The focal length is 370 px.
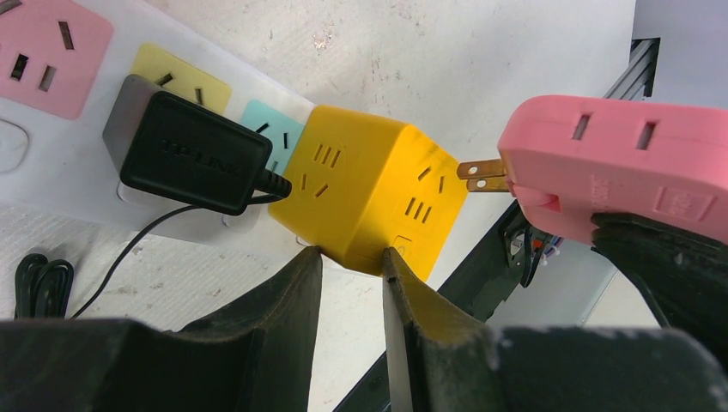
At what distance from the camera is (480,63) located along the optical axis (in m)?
0.29

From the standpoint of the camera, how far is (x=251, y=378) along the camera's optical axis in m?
0.06

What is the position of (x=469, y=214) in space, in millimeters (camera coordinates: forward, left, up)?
(354, -102, -3)

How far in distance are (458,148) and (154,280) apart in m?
0.24

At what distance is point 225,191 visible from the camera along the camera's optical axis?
106mm

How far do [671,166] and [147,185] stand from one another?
0.389ft

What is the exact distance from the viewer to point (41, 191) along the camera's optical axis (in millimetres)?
118

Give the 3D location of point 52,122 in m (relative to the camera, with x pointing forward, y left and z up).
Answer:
(0.114, 0.096, 0.028)

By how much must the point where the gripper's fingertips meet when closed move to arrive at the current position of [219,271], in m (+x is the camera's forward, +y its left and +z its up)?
(0.053, 0.073, -0.016)

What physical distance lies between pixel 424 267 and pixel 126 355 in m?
0.14

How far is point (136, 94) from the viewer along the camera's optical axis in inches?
4.16

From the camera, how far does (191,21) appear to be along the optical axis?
156mm

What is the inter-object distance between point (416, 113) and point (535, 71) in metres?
0.16

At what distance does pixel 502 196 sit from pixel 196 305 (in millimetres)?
306

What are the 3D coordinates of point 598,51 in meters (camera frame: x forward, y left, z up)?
(0.423, -0.273, 0.183)

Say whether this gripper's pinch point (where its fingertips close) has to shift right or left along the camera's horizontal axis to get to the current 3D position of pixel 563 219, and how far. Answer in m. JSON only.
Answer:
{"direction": "right", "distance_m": 0.068}

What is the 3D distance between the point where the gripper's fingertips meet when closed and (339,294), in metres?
0.13

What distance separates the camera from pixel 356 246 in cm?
13.7

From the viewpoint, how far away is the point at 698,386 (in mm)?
30

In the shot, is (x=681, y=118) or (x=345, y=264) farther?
(x=345, y=264)

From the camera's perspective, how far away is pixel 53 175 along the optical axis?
4.67 inches

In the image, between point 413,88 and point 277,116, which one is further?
point 413,88

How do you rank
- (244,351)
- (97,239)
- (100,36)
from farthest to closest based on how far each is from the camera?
(97,239) → (100,36) → (244,351)

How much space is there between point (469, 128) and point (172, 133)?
0.853 ft

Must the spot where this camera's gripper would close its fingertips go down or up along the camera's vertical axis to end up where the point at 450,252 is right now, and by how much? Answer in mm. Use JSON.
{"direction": "down", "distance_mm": 23}

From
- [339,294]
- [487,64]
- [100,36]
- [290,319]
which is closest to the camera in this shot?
[290,319]
